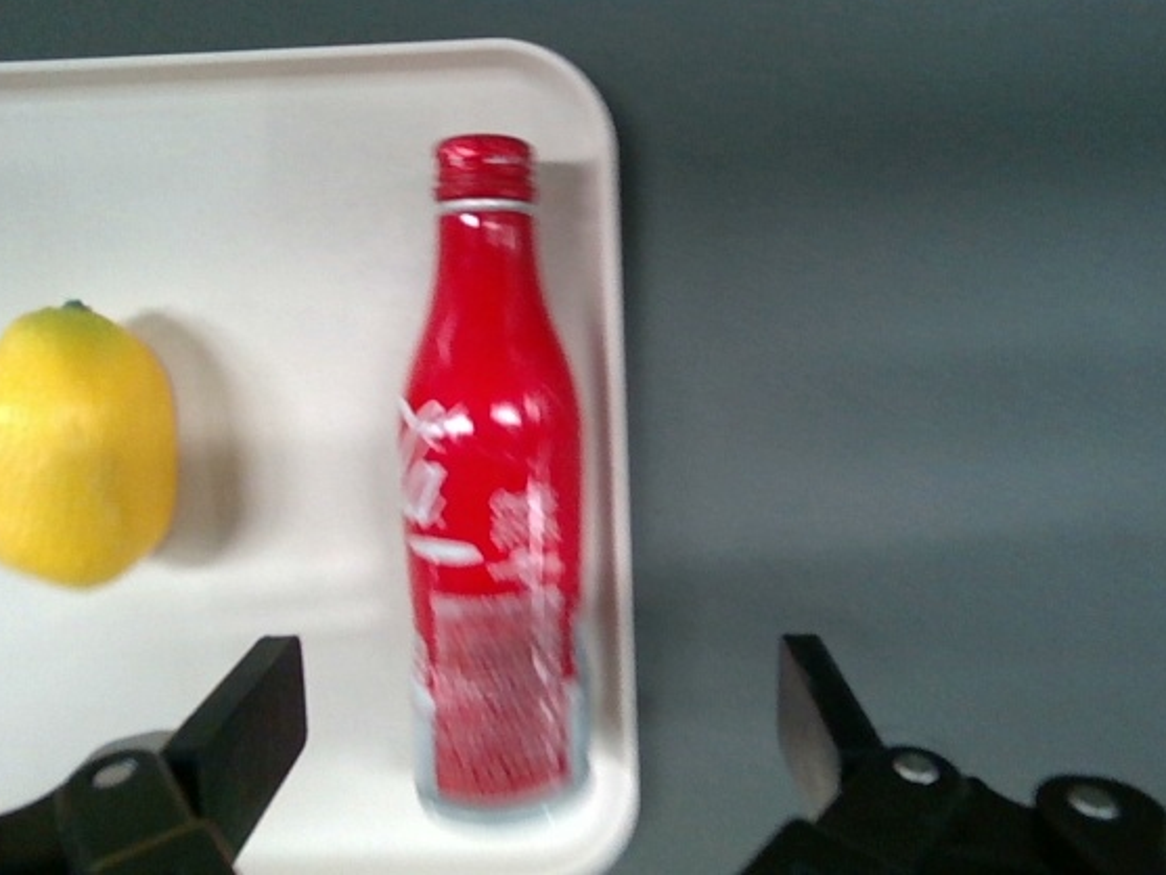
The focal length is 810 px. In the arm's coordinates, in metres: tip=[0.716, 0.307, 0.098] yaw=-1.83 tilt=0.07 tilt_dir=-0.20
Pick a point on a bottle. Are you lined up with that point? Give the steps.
Bottle: pixel (486, 430)
Going straight down, the gripper lands at: (550, 553)
Offset right in the picture ≈ -0.016 m
Offset up in the picture ≈ 0.035 m
Picture right, in the arm's axes = (cos(yaw), sin(yaw)) = (cos(-1.83), sin(-1.83)) = (-0.256, -0.967)
Picture up, in the arm's axes = (-sin(yaw), cos(yaw)) = (0.967, -0.256)
Move = offset right * picture right + offset up * picture up = -0.016 * (-0.256, -0.967) + 0.035 * (0.967, -0.256) = (0.038, 0.007) m
New position = tip + move = (0.716, 0.307) + (0.038, 0.007) = (0.754, 0.314) m
Length of the move = sqrt(0.038^2 + 0.007^2) = 0.039 m
Lined up (within 0.02 m)? 0.039 >= 0.02, so no
